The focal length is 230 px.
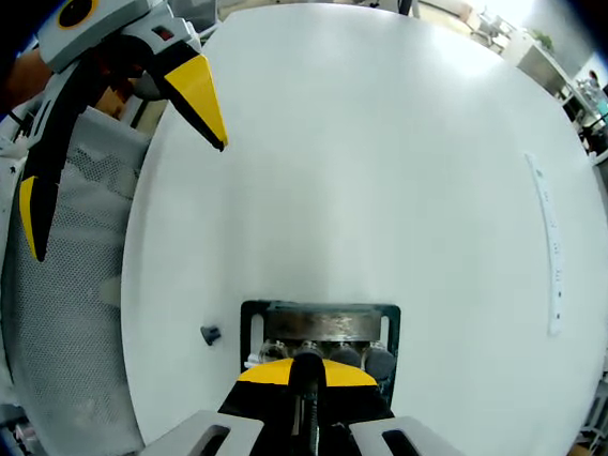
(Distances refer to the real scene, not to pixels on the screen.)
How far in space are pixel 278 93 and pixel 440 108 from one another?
0.221m

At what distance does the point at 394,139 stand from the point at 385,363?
22.1 centimetres

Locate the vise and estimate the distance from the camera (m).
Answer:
(322, 318), 0.141 m

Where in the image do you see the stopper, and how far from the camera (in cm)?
(210, 333), 17.0 cm

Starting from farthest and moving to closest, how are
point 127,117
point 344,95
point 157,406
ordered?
point 127,117, point 344,95, point 157,406

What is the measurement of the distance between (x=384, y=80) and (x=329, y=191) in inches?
8.00

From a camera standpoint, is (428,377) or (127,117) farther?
(127,117)

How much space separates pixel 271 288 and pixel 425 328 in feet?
0.489

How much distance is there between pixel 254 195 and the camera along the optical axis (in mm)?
213

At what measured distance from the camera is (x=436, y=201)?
0.684 feet

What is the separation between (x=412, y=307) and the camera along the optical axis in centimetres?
18.2

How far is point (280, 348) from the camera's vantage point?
0.132 m

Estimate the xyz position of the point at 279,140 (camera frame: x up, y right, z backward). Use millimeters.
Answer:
(94, -25, -230)

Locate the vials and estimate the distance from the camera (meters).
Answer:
(346, 353), 0.119 meters

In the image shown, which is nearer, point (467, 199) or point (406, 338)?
point (406, 338)

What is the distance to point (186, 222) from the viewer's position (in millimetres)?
209

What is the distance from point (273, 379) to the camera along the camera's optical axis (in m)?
0.075

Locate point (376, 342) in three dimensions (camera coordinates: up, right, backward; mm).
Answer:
(-76, 50, -135)

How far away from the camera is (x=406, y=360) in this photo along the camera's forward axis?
0.169 meters

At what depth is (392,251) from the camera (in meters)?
0.196
